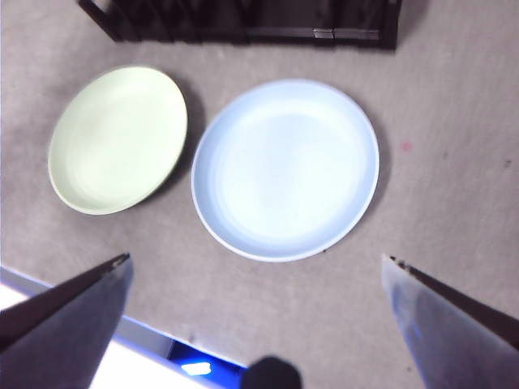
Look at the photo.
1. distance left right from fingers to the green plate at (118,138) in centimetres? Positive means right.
-19.3
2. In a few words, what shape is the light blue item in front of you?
Round, like a disc.
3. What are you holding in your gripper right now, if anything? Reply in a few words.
Nothing at all.
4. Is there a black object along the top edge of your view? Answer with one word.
Yes
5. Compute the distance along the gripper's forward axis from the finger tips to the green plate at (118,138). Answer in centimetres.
36.2
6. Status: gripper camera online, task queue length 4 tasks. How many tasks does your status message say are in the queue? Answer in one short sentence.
There are 4 tasks in the queue.
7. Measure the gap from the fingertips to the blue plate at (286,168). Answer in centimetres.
27.3
